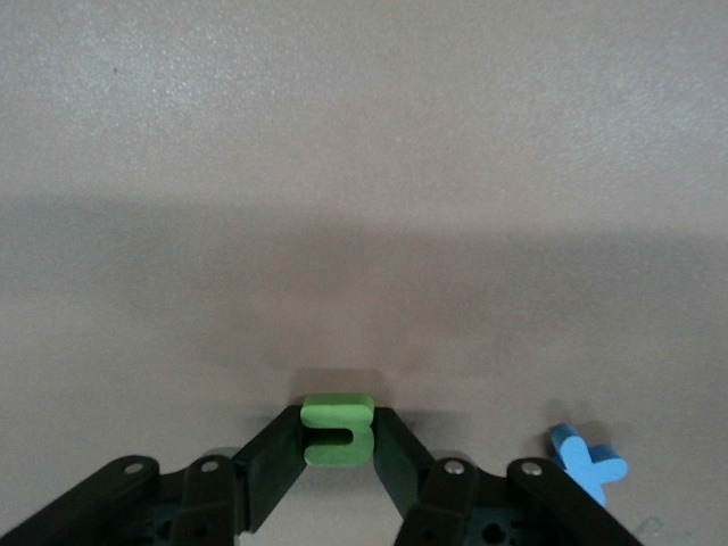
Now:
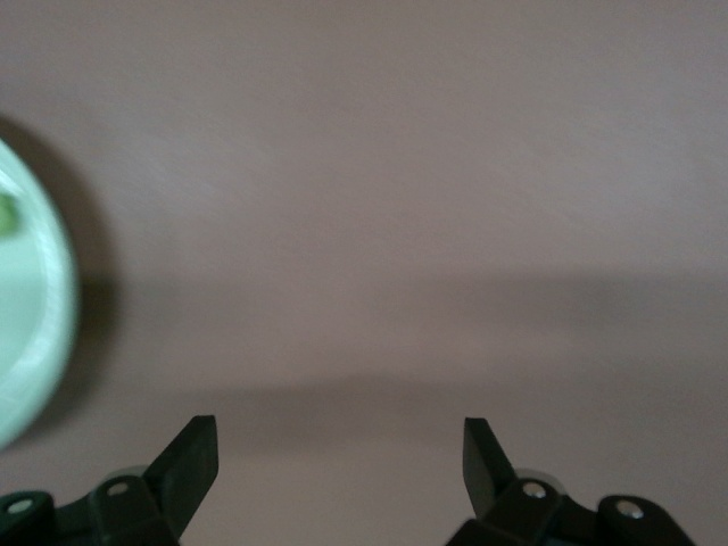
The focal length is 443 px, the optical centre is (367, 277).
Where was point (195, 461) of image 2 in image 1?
on the gripper
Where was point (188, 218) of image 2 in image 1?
out of view
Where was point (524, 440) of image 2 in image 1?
[551, 311]
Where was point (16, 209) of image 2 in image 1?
out of view
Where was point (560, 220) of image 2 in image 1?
out of view
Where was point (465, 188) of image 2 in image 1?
out of view
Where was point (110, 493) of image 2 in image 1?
on the gripper
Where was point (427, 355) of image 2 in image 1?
[387, 133]
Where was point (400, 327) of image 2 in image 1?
[340, 71]
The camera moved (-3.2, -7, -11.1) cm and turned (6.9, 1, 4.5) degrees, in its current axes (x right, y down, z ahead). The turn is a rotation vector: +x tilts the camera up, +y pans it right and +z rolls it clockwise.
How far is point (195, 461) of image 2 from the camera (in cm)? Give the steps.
Match in image 1: it moves with the camera, so can't triangulate
Depth ≈ 13.2 cm
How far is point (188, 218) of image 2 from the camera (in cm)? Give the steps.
Match in image 1: out of view, so can't triangulate
Depth ≈ 23.6 cm
